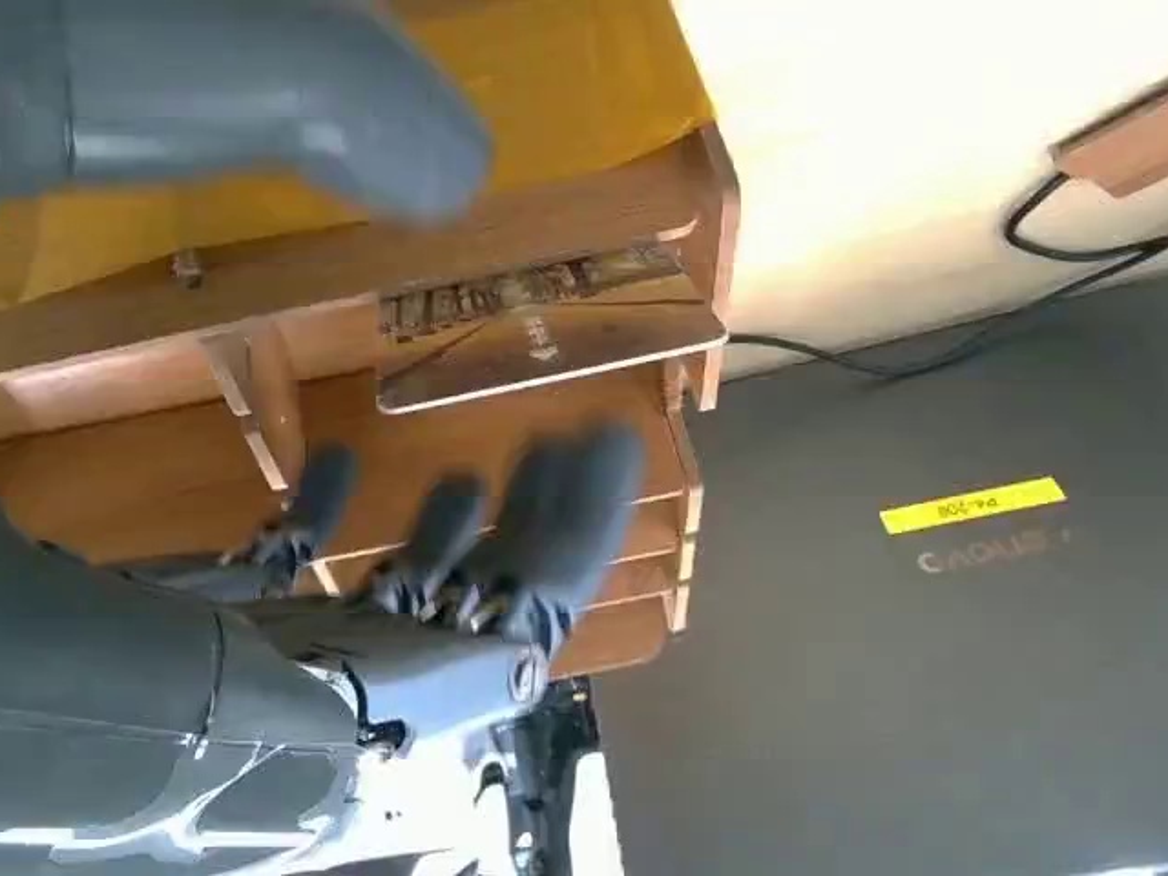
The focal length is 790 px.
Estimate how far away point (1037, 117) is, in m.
0.266
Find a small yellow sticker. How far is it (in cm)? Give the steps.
Position in the image: (1026, 493)
Endpoints: (884, 523), (1060, 488)
Size in pixels = √((1060 − 884)² + (523 − 488)²) = 179 px
Real size ≈ 7.8 cm
Distance = focal length × real size / size in pixels = 790 × 7.8 / 179 = 34.4 cm
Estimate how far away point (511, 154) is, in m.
0.160
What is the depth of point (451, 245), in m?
0.156
